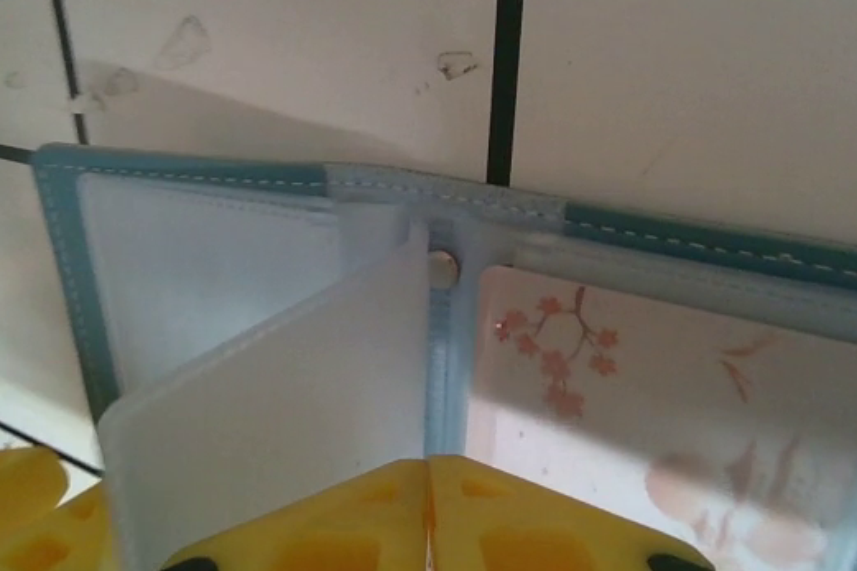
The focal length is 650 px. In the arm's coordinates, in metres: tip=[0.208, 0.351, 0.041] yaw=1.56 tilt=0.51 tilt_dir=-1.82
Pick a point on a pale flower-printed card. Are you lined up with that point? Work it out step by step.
Pale flower-printed card: pixel (719, 430)
Going straight down, the gripper lands at: (492, 408)
Offset right in the image: about 0.036 m
Offset up in the image: about 0.005 m (as if seen from straight overhead; perspective puts the point's pixel below the landing spot)
Image right, in the arm's axes = (cos(yaw), sin(yaw)) = (cos(1.56), sin(1.56)) = (0.011, 1.000)
Image up, in the arm's axes = (-sin(yaw), cos(yaw)) = (-1.000, 0.011)
Move = offset right * image right + offset up * image up = 0.036 * (0.011, 1.000) + 0.005 * (-1.000, 0.011) = (-0.005, 0.036) m
Target = tip + move = (0.208, 0.351) + (-0.005, 0.036) = (0.203, 0.387) m
Length of the move = sqrt((-0.005)^2 + 0.036^2) = 0.036 m
Lined up (within 0.02 m)? 0.036 >= 0.02, so no
